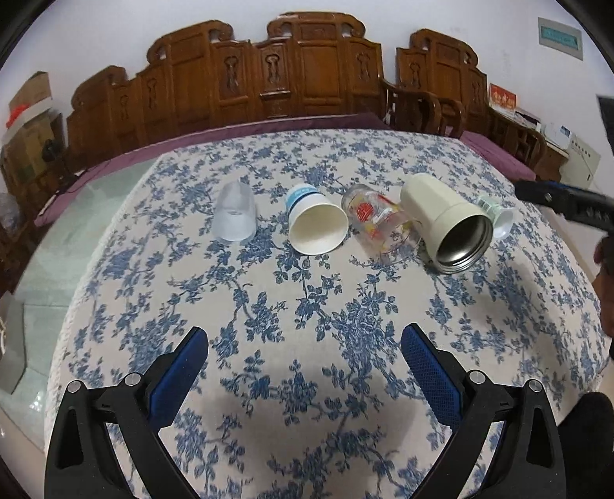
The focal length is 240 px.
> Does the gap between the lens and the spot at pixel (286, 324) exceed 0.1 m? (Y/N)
Y
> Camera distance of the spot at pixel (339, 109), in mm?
1156 mm
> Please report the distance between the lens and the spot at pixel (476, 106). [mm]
1107 mm
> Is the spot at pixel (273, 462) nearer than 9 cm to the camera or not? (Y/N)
N
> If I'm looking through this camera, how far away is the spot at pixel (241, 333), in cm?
22.7 cm
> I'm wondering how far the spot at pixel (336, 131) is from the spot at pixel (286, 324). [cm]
58.7 cm
